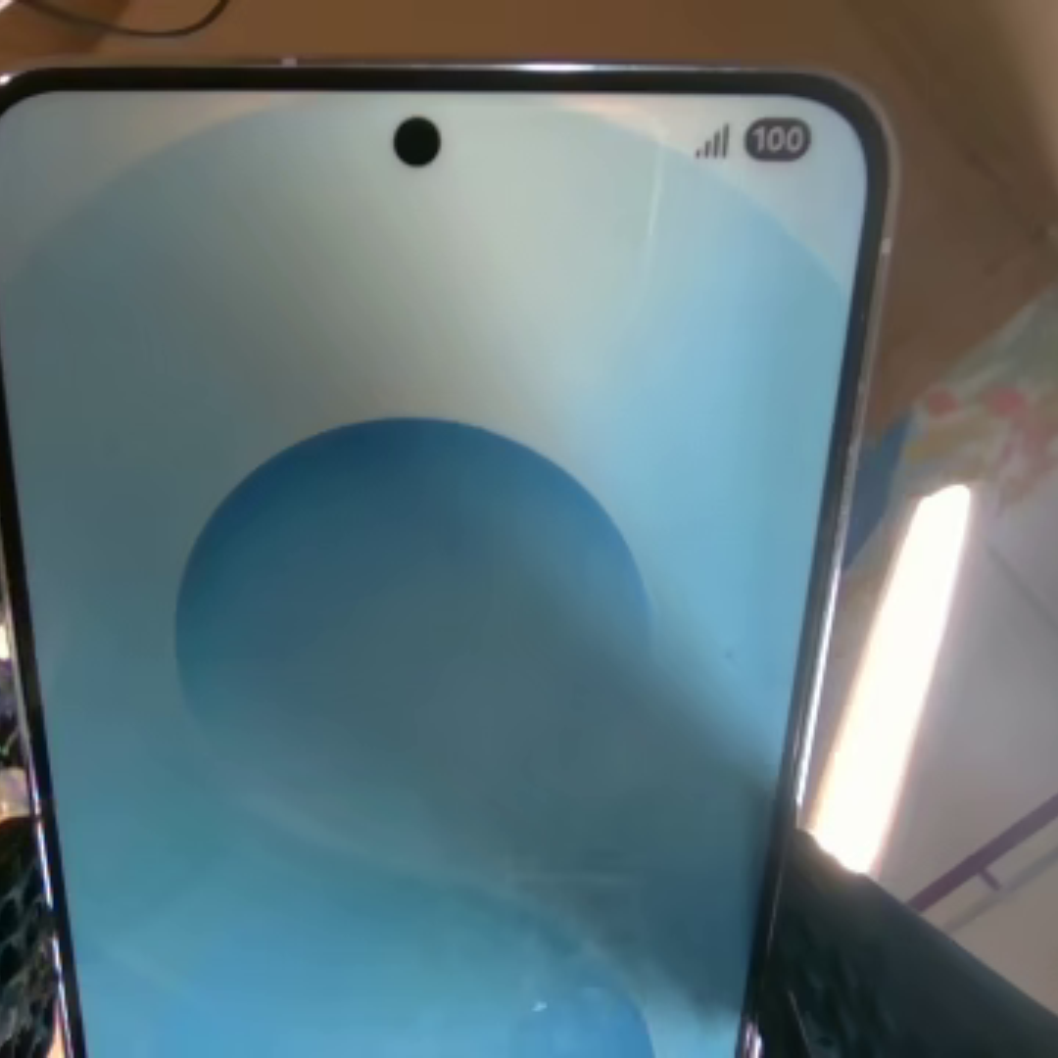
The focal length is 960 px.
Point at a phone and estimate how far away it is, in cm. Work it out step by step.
Pixel: (421, 321)
Edge pixels: (1, 561), (833, 561)
Apparent size = 833 − 1 = 832 px
Physical size ≈ 7.1 cm
Distance = focal length × physical size / apparent size = 960 × 7.1 / 832 = 8.2 cm
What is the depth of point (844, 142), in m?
0.071
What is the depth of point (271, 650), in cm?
8.4
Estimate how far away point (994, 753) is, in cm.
293.8
